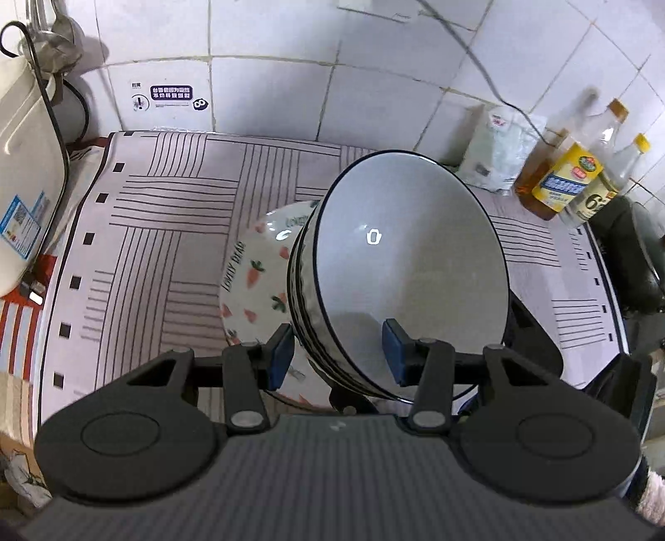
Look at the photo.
**Can you measure the spot at pixel (536, 89) to the spot at pixel (302, 18)? Give it in m.**
0.33 meters

**What is the distance between the spot at pixel (521, 151) and the spot at pixel (94, 388), measured point to point? Give it in m.**
0.61 meters

**If I'm looking through this camera, how far away is the spot at pixel (536, 89)? Give it in m.**
0.32 meters

**Please report the distance between the lens and the spot at pixel (314, 28). Give it in m.**
0.27 meters

**At what distance from the camera does the spot at pixel (94, 388) appear? Give it in m.**
0.22 meters

**The spot at pixel (521, 151) is how far from the camera? Give it in m.**
0.38 meters

